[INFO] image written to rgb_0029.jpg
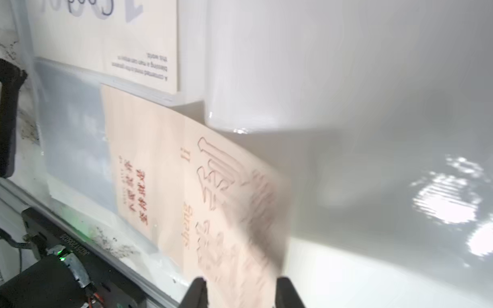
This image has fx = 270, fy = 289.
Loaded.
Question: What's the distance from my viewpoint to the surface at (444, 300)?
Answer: 108 millimeters.

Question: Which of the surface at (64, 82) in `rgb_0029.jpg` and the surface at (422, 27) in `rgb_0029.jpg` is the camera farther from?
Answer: The surface at (64, 82) in `rgb_0029.jpg`.

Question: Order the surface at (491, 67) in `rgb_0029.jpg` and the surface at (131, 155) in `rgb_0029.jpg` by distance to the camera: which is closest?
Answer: The surface at (491, 67) in `rgb_0029.jpg`.

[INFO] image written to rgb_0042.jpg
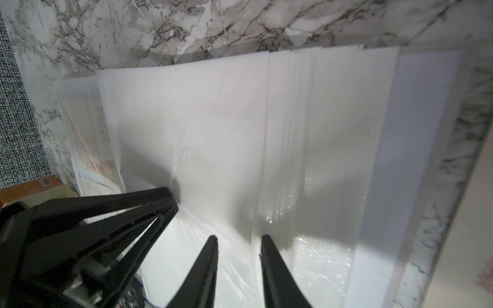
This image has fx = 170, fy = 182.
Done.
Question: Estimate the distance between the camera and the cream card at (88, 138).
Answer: 238 millimeters.

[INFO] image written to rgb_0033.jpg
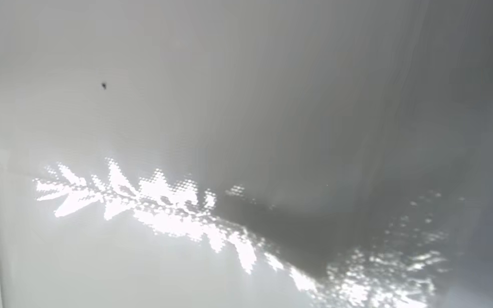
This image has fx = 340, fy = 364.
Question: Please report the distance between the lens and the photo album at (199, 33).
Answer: 111 millimeters.

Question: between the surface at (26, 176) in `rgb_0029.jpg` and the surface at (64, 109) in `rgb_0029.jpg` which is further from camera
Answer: The surface at (26, 176) in `rgb_0029.jpg`.

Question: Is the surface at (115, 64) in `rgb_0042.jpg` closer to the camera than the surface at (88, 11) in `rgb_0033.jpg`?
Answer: Nope.

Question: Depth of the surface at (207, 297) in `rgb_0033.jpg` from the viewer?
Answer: 139 millimeters.

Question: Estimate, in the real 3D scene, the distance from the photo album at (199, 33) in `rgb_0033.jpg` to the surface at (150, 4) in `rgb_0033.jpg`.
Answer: 20 millimeters.

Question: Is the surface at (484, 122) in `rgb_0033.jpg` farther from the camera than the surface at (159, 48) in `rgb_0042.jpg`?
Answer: Nope.

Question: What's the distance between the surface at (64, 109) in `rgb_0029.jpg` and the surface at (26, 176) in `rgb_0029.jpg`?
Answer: 167 millimeters.

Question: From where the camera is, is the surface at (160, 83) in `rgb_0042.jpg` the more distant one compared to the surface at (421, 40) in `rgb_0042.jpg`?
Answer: Yep.

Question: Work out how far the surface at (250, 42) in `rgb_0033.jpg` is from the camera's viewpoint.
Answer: 110 millimeters.

